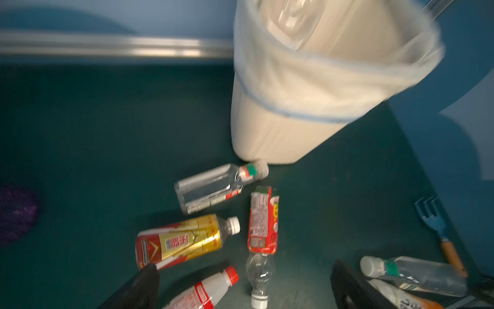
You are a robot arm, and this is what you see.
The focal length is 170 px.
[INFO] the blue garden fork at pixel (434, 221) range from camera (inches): 19
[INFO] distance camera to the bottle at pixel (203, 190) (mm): 342
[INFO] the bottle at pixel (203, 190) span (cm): 19
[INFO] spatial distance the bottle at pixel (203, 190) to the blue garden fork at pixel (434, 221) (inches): 25
